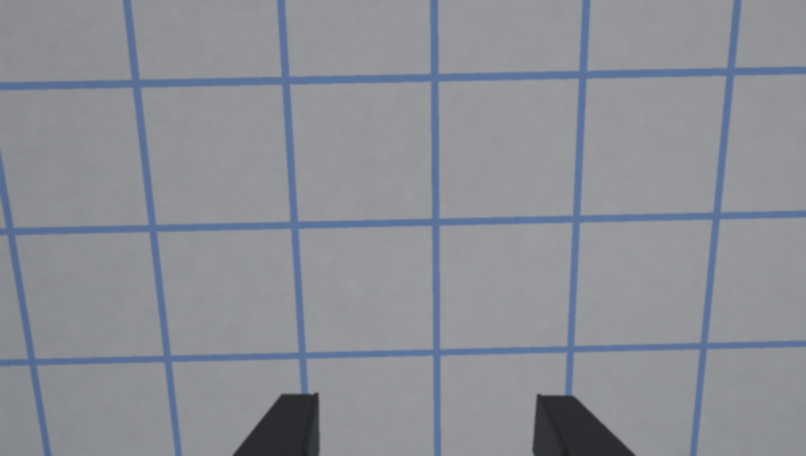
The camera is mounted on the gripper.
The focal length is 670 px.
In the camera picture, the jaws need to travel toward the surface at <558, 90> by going up.
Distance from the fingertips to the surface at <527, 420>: 13.1 centimetres.
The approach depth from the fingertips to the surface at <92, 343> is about 10.7 centimetres.
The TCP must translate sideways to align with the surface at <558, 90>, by 5.2 centimetres right.
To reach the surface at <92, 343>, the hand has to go left.
